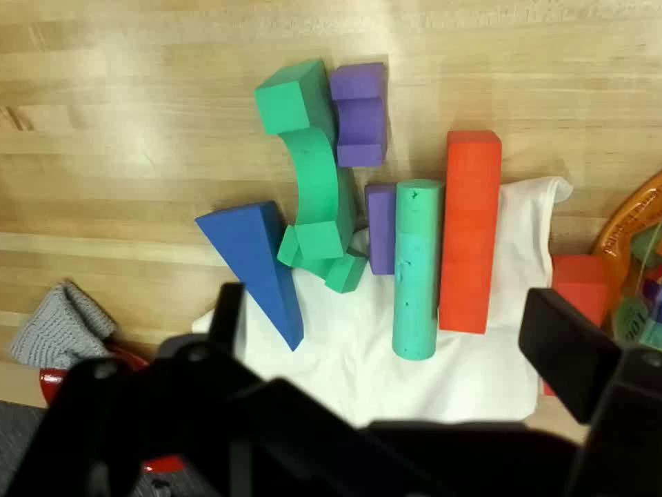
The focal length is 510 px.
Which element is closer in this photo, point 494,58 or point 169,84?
point 494,58

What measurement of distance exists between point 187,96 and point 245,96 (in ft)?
0.189

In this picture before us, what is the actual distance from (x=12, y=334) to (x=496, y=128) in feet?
2.305

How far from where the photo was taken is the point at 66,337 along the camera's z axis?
2.073 feet

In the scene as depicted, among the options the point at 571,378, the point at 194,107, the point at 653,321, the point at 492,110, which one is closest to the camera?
the point at 571,378

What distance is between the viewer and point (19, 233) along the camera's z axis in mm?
599

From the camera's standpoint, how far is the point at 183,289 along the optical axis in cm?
59.2

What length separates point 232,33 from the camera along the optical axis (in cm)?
42.9

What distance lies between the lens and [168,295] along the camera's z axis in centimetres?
60.2

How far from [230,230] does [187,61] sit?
0.522ft

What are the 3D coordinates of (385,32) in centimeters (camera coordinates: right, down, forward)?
(4.3, -17.1, 40.7)

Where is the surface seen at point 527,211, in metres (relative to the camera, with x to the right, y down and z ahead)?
(0.160, -0.030, 0.428)

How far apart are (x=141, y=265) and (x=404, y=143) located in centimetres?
33.9

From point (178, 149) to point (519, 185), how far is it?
31.7 centimetres

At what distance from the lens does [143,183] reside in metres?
0.525

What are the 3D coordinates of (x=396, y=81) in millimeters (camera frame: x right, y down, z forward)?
(53, -138, 424)

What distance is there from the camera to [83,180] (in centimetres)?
53.8

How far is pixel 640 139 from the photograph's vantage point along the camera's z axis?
41.3 centimetres

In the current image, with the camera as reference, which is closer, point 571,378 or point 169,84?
point 571,378

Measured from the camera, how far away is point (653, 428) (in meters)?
0.090

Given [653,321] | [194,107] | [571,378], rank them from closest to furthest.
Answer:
[571,378] < [653,321] < [194,107]

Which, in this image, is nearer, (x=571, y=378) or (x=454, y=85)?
(x=571, y=378)

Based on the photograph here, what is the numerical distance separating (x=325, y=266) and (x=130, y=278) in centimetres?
27.1
